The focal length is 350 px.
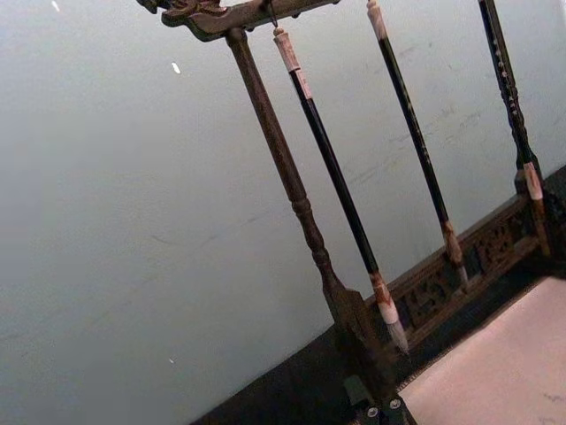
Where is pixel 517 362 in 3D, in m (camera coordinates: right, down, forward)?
(0.162, 0.108, 0.239)

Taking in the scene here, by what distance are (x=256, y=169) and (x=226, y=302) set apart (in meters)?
0.155

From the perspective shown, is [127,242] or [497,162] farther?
[497,162]

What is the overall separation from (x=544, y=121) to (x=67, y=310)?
2.204 ft

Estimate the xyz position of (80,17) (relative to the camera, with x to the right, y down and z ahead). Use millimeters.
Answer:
(-176, -164, 299)

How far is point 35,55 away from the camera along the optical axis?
0.960 feet

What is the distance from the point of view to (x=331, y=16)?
37.7 cm

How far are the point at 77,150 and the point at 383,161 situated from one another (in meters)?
0.337

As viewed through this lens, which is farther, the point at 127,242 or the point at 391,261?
the point at 391,261

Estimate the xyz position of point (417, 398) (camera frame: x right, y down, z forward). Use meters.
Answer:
(0.097, 0.140, 0.252)

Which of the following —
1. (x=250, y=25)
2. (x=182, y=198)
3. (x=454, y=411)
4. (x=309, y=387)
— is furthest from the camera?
(x=182, y=198)

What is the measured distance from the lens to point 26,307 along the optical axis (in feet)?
1.081

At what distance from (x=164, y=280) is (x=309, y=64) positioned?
28.2cm

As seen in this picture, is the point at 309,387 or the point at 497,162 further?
the point at 497,162

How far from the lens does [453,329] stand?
0.279 m

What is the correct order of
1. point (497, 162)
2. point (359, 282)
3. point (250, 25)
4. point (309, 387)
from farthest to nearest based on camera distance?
point (497, 162), point (359, 282), point (309, 387), point (250, 25)

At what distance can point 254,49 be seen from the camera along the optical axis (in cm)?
35.7

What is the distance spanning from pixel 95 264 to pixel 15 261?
66 millimetres

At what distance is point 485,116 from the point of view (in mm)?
481

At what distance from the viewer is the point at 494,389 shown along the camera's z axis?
232 millimetres

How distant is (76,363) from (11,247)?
0.444ft

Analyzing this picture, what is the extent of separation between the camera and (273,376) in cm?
35.0

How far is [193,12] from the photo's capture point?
185 millimetres
